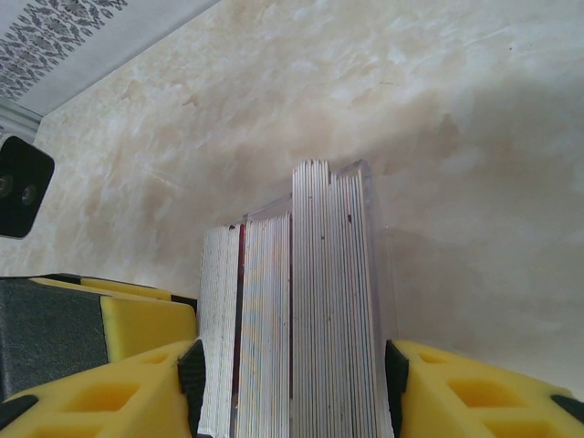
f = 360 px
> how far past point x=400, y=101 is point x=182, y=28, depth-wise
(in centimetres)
~20.1 centimetres.
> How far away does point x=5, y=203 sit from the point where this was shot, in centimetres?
~15.4 centimetres.
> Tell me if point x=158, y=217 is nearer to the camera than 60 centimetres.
Yep.
